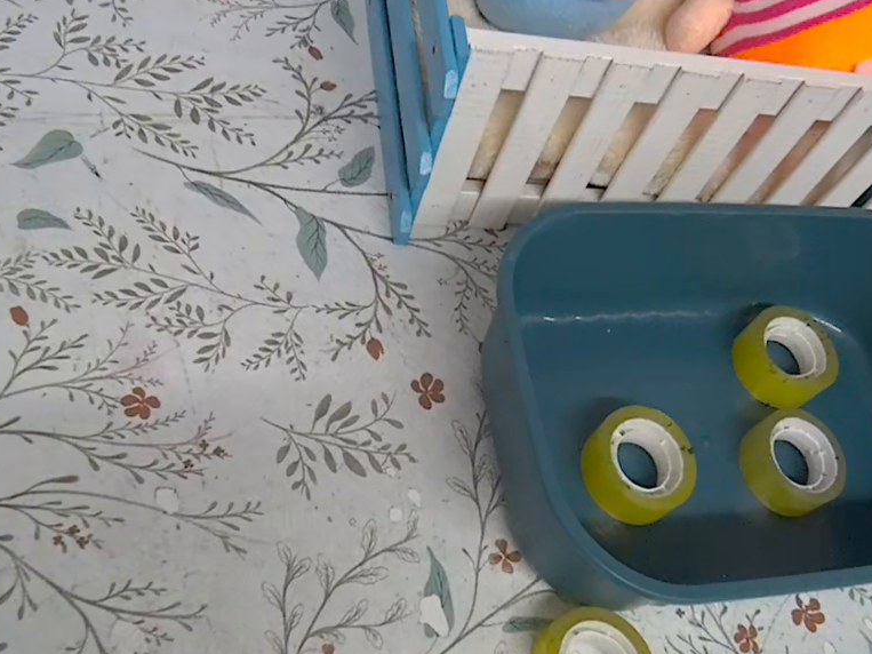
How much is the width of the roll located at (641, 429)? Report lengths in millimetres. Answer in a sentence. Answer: The real width of the roll located at (641, 429) is roughly 49 mm.
